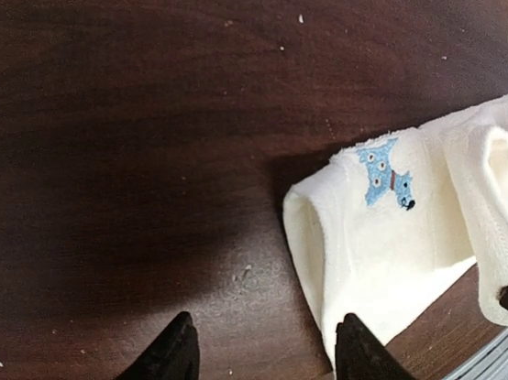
Q1. Should the TCP slide left or right to align with the towel near (412, 205)?
(1) right
(2) left
A1. (1)

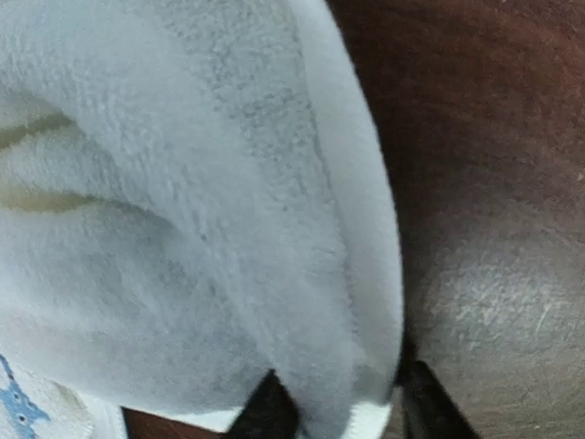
Q2. Should the TCP slide left or right to align with the towel near (188, 235)?
(1) right
(2) left
A2. (2)

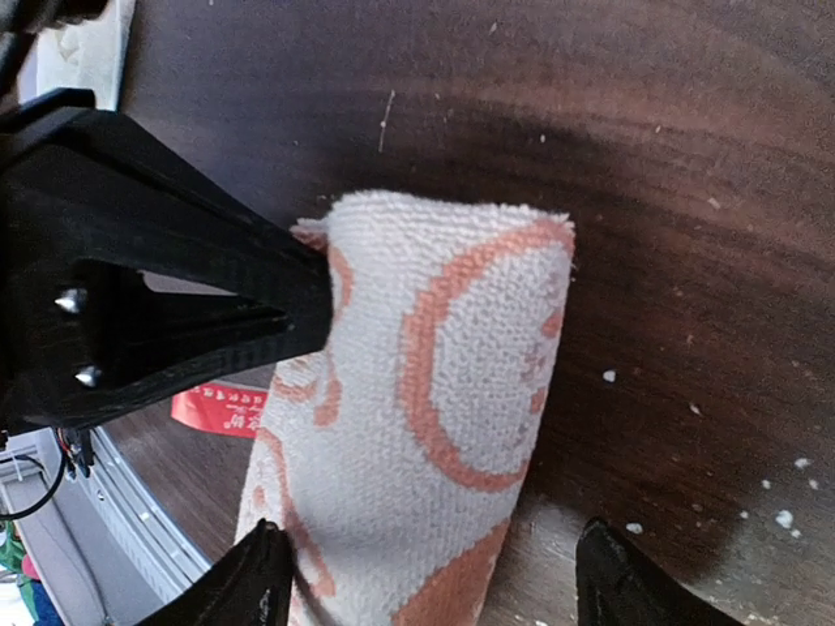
Q3. Should the TCP slide left or right to align with the small red tag near (213, 407)?
(1) right
(2) left
A3. (2)

